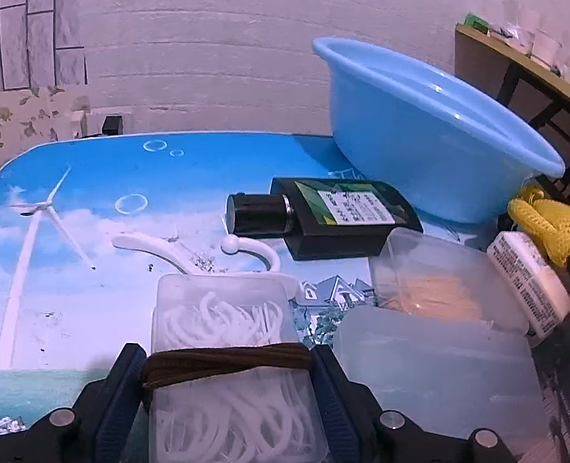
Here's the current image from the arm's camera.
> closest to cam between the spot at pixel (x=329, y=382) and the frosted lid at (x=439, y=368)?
spot at pixel (x=329, y=382)
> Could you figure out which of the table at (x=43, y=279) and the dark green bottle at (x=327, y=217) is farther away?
dark green bottle
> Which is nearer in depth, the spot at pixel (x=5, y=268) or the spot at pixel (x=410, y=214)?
spot at pixel (x=5, y=268)
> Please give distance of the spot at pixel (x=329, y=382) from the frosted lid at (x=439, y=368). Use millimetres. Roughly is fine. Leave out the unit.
60
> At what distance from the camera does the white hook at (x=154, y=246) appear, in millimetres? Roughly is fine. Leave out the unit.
180
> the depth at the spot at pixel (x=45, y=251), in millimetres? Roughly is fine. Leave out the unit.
159
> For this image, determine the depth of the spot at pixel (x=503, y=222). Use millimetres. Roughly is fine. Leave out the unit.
273
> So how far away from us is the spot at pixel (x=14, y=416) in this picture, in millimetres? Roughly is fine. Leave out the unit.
91
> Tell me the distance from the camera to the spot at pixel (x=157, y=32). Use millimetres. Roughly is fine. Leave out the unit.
601
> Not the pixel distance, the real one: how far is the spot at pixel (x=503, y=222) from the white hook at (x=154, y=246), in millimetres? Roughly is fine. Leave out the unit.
293
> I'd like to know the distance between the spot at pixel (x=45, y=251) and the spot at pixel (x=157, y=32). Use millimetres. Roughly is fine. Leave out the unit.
634
